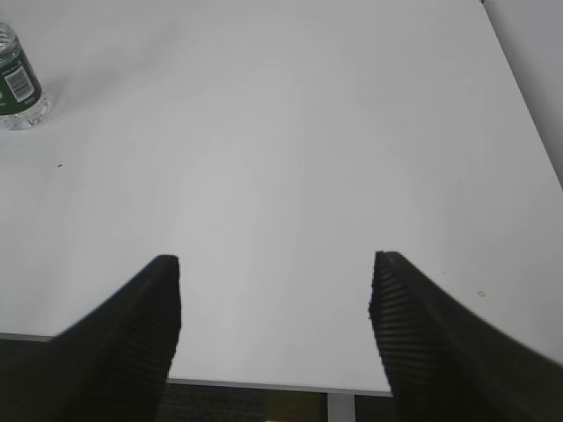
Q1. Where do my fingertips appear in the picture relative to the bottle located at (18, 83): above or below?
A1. In the picture, the fingertips are below the bottle located at (18, 83).

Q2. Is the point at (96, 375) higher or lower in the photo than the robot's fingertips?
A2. In the photo, the point at (96, 375) appears lower than the robot's fingertips.

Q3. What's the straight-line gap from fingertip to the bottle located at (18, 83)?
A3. About 0.407 m from the bottle located at (18, 83).

